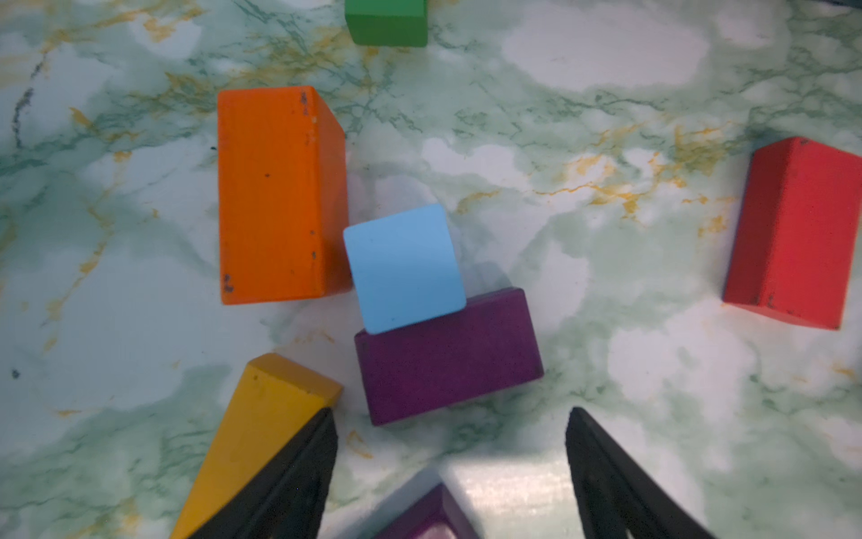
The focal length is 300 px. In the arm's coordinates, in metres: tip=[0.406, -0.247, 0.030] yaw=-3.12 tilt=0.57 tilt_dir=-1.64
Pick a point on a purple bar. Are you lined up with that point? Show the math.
Purple bar: pixel (447, 357)
Spot straight below the gripper: (444, 415)
Gap right in the image ≈ 0.001 m
Gap up in the image ≈ 0.017 m
Image right, in the arm's axes = (cos(yaw), sin(yaw)) = (cos(-3.12), sin(-3.12)) = (-1.000, -0.022)
Image up, in the arm's axes = (-sin(yaw), cos(yaw)) = (0.022, -1.000)
Move = gap right * image right + gap up * image up = 0.001 * (-1.000, -0.022) + 0.017 * (0.022, -1.000) = (-0.001, -0.017) m
Goal = tip + move = (0.406, -0.247) + (-0.001, -0.017) = (0.405, -0.264) m
Distance to move = sqrt((-0.001)^2 + (-0.017)^2) = 0.017 m
Lined up (within 0.02 m)? 0.017 < 0.02, so yes
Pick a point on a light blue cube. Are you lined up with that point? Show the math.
Light blue cube: pixel (403, 268)
Spot straight below the gripper: (444, 415)
Gap right in the image ≈ -0.013 m
Gap up in the image ≈ 0.045 m
Image right, in the arm's axes = (cos(yaw), sin(yaw)) = (cos(-3.12), sin(-3.12)) = (-1.000, -0.022)
Image up, in the arm's axes = (-sin(yaw), cos(yaw)) = (0.022, -1.000)
Move = gap right * image right + gap up * image up = -0.013 * (-1.000, -0.022) + 0.045 * (0.022, -1.000) = (0.014, -0.045) m
Goal = tip + move = (0.406, -0.247) + (0.014, -0.045) = (0.420, -0.292) m
Distance to move = sqrt(0.014^2 + (-0.045)^2) = 0.047 m
Lined up (within 0.02 m)? 0.047 >= 0.02, so no
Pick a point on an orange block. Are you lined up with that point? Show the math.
Orange block: pixel (279, 195)
Spot straight below the gripper: (444, 415)
Gap right in the image ≈ -0.049 m
Gap up in the image ≈ 0.065 m
Image right, in the arm's axes = (cos(yaw), sin(yaw)) = (cos(-3.12), sin(-3.12)) = (-1.000, -0.022)
Image up, in the arm's axes = (-sin(yaw), cos(yaw)) = (0.022, -1.000)
Move = gap right * image right + gap up * image up = -0.049 * (-1.000, -0.022) + 0.065 * (0.022, -1.000) = (0.050, -0.064) m
Goal = tip + move = (0.406, -0.247) + (0.050, -0.064) = (0.456, -0.311) m
Distance to move = sqrt(0.050^2 + (-0.064)^2) = 0.081 m
Lined up (within 0.02 m)? 0.081 >= 0.02, so no
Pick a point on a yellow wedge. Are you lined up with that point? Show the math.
Yellow wedge: pixel (261, 420)
Spot straight below the gripper: (444, 415)
Gap right in the image ≈ -0.060 m
Gap up in the image ≈ 0.000 m
Image right, in the arm's axes = (cos(yaw), sin(yaw)) = (cos(-3.12), sin(-3.12)) = (-1.000, -0.022)
Image up, in the arm's axes = (-sin(yaw), cos(yaw)) = (0.022, -1.000)
Move = gap right * image right + gap up * image up = -0.060 * (-1.000, -0.022) + 0.000 * (0.022, -1.000) = (0.060, 0.001) m
Goal = tip + move = (0.406, -0.247) + (0.060, 0.001) = (0.466, -0.246) m
Distance to move = sqrt(0.060^2 + 0.001^2) = 0.060 m
Lined up (within 0.02 m)? 0.060 >= 0.02, so no
